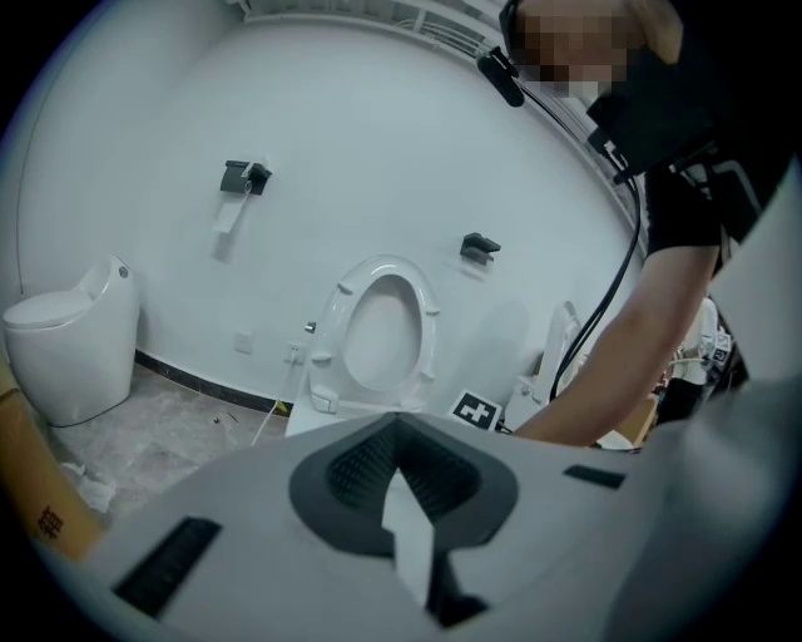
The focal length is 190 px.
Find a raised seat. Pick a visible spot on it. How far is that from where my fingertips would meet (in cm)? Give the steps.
Where the fingertips would meet: at (412, 407), depth ≈ 11.0 cm
Raised seat: at (386, 268), depth ≈ 51.1 cm
Forward = object depth - fingertip depth = 51.1 - 11.0 = 40.1 cm
Right of the fingertips ≈ -4.4 cm
Down from the fingertips ≈ -19.6 cm
Straight-line distance = sqrt(forward^2 + right^2 + down^2) = sqrt(40.1^2 + (-4.4)^2 + (-19.6)^2) = 44.9 cm
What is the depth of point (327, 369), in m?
0.453
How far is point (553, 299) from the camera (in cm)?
113.9
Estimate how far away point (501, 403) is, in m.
1.169
